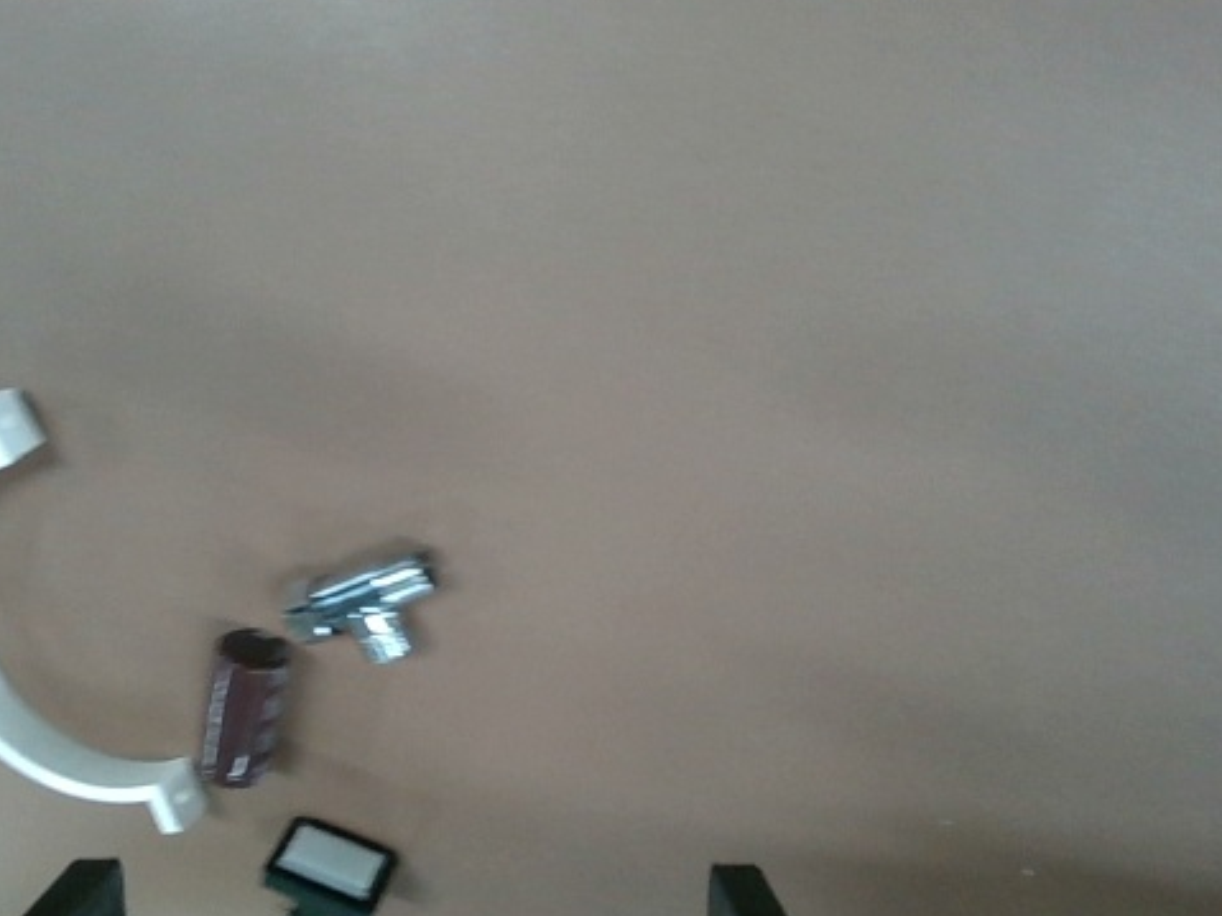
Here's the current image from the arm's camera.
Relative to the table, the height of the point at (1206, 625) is 0.0 centimetres.
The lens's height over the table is 33.9 centimetres.
